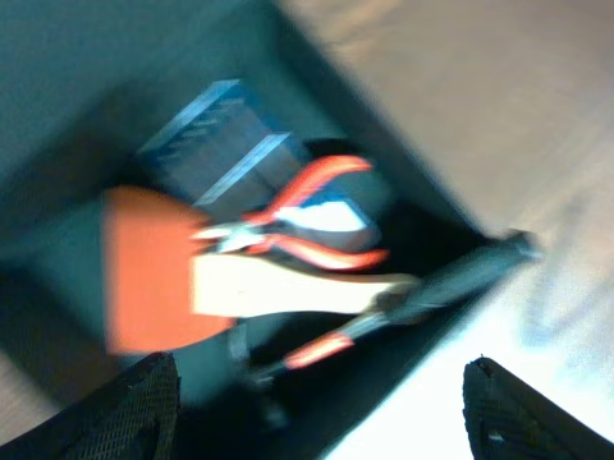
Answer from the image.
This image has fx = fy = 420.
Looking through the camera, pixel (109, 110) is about 19.2 cm away.
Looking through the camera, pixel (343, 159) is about 23.9 cm away.
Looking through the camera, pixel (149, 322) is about 24.1 cm away.
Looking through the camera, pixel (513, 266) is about 19.3 cm away.
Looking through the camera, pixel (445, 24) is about 28.4 cm away.
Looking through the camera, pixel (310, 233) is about 26.1 cm away.
